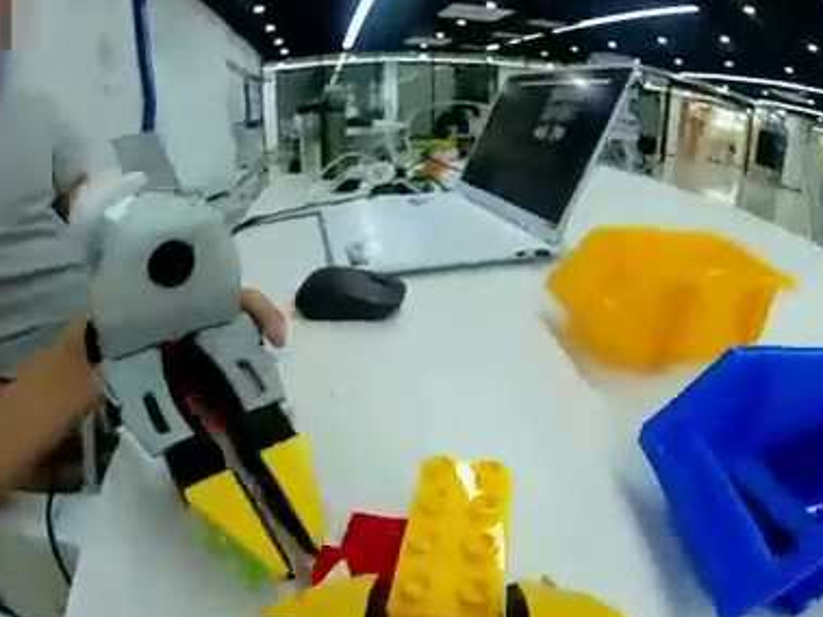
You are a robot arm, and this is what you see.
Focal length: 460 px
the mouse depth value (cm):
37.0
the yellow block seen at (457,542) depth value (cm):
12.5
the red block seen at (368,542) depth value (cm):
16.8
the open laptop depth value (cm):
63.0
